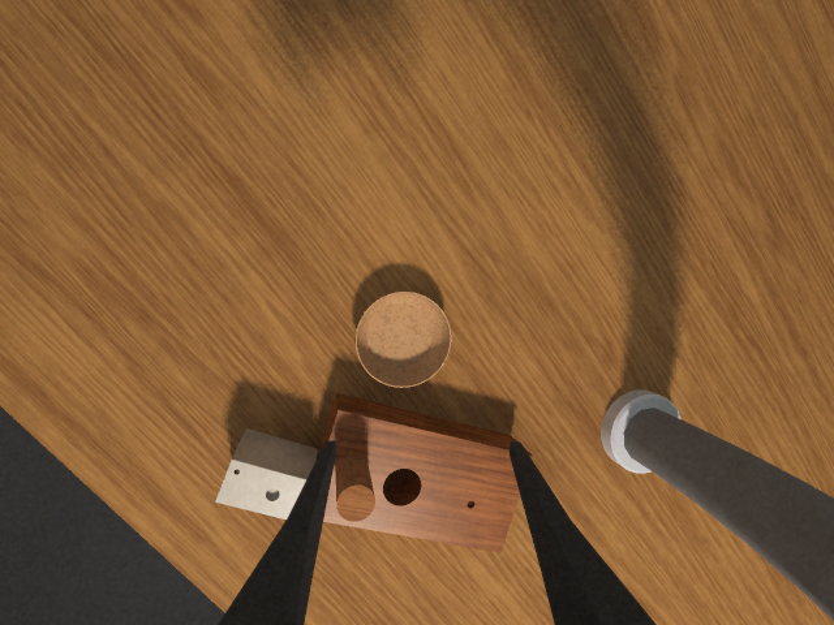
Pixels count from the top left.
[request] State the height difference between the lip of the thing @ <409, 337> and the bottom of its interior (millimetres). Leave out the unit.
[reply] 26
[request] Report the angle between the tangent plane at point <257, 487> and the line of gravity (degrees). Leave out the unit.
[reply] 90
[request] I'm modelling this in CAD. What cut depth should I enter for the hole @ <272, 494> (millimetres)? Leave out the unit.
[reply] 6
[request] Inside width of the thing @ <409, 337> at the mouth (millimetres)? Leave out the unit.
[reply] 86
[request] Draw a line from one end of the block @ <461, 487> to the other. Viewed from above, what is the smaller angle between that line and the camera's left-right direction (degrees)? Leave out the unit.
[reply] 18
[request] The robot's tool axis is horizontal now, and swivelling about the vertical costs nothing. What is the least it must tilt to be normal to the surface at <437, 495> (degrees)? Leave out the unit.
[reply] 90
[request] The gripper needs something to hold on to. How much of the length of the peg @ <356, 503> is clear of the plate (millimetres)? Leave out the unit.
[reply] 52
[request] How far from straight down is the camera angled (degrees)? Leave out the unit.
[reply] 13
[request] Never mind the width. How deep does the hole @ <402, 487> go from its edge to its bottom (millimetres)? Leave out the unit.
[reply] 38
